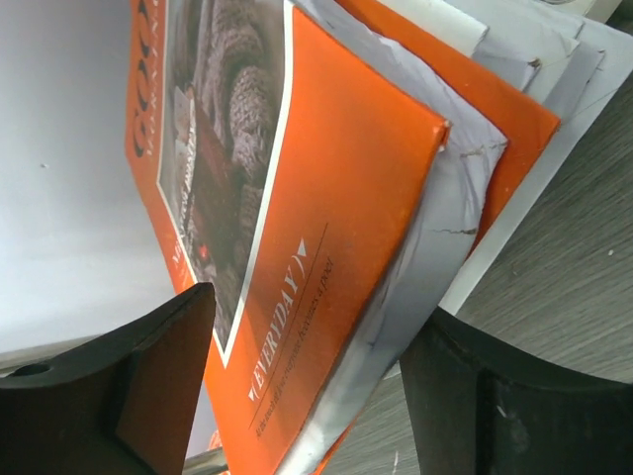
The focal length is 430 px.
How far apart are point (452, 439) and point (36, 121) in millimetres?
417

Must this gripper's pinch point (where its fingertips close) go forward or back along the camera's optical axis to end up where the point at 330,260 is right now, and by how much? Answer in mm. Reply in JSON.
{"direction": "back", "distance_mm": 45}

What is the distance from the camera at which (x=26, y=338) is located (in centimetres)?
65.9

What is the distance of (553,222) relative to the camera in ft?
0.766

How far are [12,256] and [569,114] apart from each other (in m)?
0.569

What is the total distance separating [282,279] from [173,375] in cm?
4.0

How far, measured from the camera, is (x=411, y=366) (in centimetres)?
12.4

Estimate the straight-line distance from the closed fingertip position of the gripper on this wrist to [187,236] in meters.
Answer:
0.087

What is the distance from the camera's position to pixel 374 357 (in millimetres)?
102

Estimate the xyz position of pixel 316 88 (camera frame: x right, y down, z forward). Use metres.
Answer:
(0.000, -0.035, 0.102)

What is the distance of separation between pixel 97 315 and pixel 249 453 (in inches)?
24.40

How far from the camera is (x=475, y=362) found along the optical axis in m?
0.082

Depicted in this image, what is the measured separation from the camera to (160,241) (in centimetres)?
25.8

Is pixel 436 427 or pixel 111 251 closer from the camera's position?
pixel 436 427

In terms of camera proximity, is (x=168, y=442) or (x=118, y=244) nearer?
(x=168, y=442)

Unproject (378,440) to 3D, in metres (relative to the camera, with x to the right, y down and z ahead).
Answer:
(0.056, 0.183, 0.383)

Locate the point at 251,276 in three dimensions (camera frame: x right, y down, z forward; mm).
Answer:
(-22, 13, 146)

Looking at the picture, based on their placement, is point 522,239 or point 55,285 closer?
point 522,239

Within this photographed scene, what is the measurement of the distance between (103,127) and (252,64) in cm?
33.3

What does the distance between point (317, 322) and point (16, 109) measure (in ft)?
1.224

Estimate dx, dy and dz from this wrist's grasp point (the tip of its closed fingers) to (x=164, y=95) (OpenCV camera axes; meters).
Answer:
(-0.075, -0.095, 0.076)

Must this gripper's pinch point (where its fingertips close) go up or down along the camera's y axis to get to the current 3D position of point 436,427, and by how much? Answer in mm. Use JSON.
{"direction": "down", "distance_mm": 25}

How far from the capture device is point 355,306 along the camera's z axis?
97 millimetres

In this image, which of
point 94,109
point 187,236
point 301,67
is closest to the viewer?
point 301,67

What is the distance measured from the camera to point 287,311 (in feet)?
0.412

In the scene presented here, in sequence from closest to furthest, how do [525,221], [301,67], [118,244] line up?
[301,67]
[525,221]
[118,244]

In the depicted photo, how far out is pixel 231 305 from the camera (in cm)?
16.5
